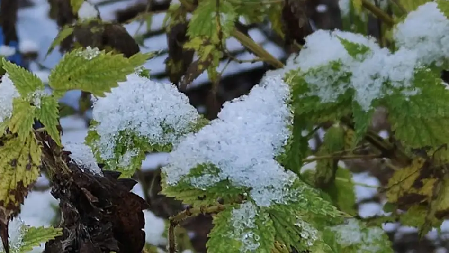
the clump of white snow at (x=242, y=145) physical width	0.048 m
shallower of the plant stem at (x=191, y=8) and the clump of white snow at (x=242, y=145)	the clump of white snow
